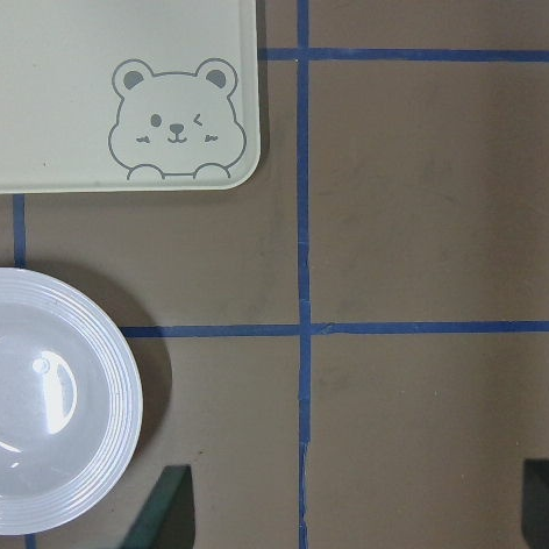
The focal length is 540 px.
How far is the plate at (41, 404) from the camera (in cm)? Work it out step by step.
Actual span ≈ 21.6 cm
Edges: (40, 273), (40, 530)
Span in pixels = 530 − 273 = 257 px
Depth = focal length × actual span ÷ span in pixels = 540 × 21.6 ÷ 257 = 45.4 cm
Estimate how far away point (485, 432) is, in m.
0.495
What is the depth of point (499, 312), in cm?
48.8
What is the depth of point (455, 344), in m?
0.488
